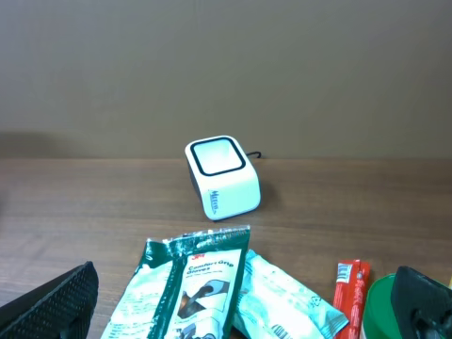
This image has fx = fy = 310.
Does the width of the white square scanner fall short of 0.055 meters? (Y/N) N
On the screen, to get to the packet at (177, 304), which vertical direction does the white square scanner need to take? Down
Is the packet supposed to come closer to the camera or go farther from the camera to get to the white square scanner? Farther
